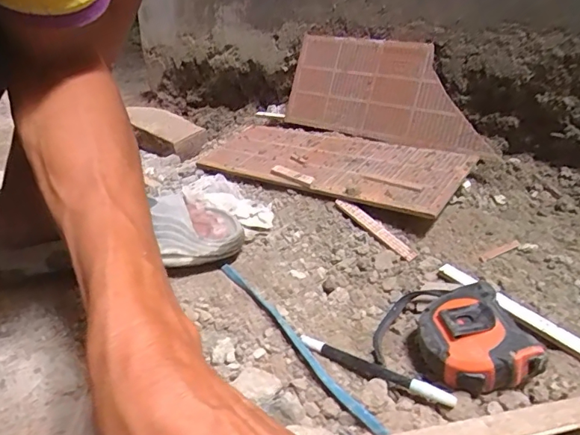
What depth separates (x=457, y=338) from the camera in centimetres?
39.8

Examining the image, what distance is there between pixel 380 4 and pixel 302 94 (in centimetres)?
19.7

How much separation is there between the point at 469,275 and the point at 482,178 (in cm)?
23.5

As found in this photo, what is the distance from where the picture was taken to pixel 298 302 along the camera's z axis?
515mm

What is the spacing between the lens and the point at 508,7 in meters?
0.645

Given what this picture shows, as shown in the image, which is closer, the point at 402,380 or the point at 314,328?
the point at 402,380

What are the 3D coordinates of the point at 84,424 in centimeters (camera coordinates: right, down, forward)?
(-15.4, 15.4, 36.0)

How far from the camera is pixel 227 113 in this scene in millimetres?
1097

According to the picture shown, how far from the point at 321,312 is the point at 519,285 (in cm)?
20.4

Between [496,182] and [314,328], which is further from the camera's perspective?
[496,182]

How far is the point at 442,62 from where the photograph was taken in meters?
0.737

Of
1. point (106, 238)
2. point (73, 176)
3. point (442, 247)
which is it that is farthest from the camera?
point (442, 247)

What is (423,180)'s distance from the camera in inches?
24.57

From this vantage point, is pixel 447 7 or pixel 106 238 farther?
pixel 447 7

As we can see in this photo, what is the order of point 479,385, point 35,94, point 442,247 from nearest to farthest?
point 35,94
point 479,385
point 442,247

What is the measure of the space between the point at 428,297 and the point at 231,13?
0.739m

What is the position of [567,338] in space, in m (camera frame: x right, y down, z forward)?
(0.248, 0.109, 0.431)

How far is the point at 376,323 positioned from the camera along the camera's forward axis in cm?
48.5

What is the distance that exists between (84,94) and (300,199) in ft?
1.198

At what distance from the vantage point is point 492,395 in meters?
0.399

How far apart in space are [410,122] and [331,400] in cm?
47.6

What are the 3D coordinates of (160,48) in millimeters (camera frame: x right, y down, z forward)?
(-307, -399, 1141)

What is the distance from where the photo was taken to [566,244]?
56.3cm
